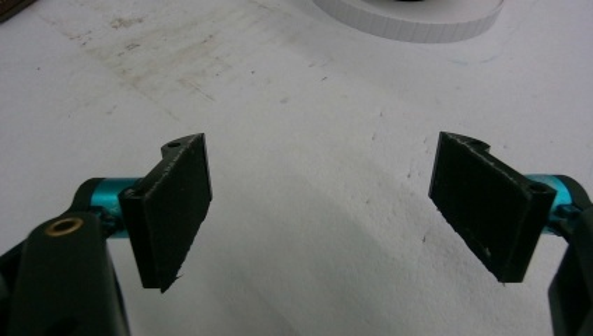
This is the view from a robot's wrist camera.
**Question:** camera to pixel <86, 234> distance pls
**Answer:** 6.0 centimeters

**Question:** Pixel <323, 234> is how far from the camera?
**Answer:** 12.9 centimeters

**Question:** Now determine: pixel <221, 279> or pixel <277, 185>, which is farther from the camera?
**Answer:** Pixel <277, 185>

**Question:** How far from the camera would you say pixel <290, 307> is?
**Answer:** 11.1 centimeters

**Question:** Tell me the distance from the camera to pixel <266, 289>.
**Answer:** 11.4 centimeters

**Question:** Depth estimate for pixel <190, 90>, please.
**Answer:** 17.5 centimeters

**Question:** Distance between pixel <277, 185> and pixel <86, 234> please
**Answer:** 8.8 centimeters

**Question:** Distance between pixel <190, 90> and pixel <221, 279> please
**Answer:** 11.0 centimeters

